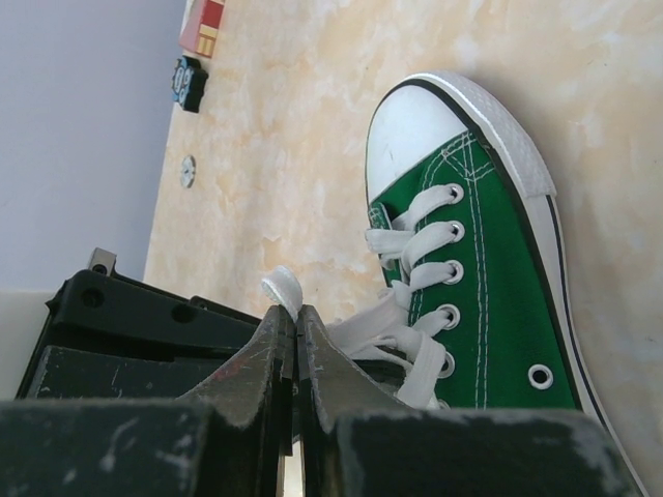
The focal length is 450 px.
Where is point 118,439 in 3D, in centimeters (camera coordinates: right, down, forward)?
(-1.5, 1.4, 3.1)

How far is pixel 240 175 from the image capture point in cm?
43.2

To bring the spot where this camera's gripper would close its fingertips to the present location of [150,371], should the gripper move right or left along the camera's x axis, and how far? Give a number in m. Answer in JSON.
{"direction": "left", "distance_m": 0.051}

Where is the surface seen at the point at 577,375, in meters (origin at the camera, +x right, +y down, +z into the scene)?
(0.089, 0.046, 0.166)

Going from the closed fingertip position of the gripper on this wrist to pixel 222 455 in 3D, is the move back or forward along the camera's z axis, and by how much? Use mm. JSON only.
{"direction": "back", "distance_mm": 109}

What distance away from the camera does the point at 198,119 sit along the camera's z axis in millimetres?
525

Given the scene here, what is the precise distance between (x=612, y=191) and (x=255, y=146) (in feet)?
0.992

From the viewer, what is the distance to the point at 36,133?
0.562 metres

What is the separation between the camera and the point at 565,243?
0.195 metres

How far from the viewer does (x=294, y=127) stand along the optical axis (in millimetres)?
363

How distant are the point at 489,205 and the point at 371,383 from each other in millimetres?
117

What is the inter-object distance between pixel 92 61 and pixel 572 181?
0.598m

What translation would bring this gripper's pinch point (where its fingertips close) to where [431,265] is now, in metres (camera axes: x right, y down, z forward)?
(0.051, -0.015, 0.027)

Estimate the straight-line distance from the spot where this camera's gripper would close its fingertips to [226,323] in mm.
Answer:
32

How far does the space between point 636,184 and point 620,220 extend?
0.047ft

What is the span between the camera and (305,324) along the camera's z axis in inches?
4.80

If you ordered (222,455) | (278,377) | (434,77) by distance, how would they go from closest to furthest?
(222,455), (278,377), (434,77)

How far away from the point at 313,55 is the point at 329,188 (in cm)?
11.1

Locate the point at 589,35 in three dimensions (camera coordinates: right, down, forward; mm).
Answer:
(108, -90, 193)

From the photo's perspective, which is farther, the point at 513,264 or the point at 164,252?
the point at 164,252

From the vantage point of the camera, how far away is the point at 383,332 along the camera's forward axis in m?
0.161

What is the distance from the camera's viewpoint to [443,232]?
177 millimetres

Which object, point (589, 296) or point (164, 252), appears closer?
point (589, 296)

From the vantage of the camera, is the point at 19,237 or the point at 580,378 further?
the point at 19,237

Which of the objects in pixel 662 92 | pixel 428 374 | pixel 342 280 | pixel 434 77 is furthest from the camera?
pixel 342 280

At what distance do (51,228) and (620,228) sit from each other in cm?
67.6

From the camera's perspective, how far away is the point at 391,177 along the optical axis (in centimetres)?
21.5
